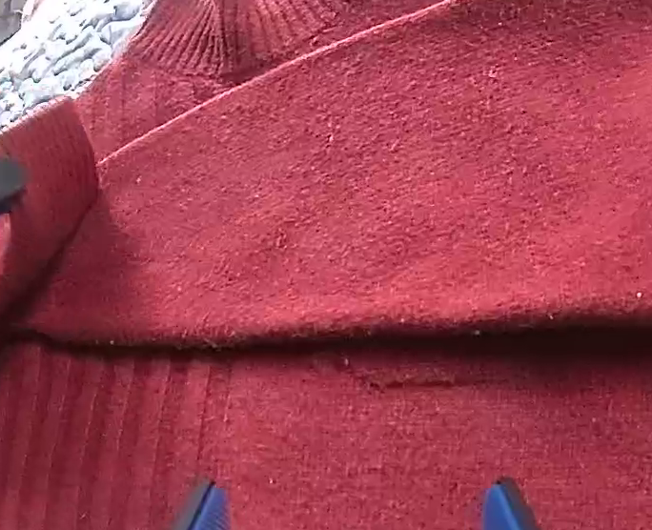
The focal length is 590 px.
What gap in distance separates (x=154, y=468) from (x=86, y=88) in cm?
26.2

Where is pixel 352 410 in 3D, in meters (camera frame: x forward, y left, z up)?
(0.204, -0.009, -0.052)

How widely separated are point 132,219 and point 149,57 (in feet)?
0.36

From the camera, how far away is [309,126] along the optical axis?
0.873 feet

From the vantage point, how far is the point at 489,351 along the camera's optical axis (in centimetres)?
18.9

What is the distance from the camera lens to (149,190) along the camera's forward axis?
305 millimetres

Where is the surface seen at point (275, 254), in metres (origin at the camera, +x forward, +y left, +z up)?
(0.249, 0.022, 0.005)

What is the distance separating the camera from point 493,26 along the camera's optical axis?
232 mm

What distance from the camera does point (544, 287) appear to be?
181mm

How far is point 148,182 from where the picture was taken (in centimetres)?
30.6

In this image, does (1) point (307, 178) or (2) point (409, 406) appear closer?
(2) point (409, 406)

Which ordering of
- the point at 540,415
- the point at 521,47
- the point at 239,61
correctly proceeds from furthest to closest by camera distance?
the point at 239,61 > the point at 521,47 > the point at 540,415

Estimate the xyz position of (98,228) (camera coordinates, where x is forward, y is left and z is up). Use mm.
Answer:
(313, 128, 23)

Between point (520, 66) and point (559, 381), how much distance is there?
5.06 inches

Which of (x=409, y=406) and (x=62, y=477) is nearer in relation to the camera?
(x=409, y=406)

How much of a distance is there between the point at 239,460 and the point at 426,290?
0.10 m

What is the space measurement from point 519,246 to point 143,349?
176 mm

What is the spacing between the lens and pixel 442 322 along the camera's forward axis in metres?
0.19

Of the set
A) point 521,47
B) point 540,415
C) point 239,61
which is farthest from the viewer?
point 239,61

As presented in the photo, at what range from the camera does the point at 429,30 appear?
0.25m

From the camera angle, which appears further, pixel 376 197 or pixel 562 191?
pixel 376 197

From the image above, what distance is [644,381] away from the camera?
160 mm

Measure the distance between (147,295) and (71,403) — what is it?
0.230 ft
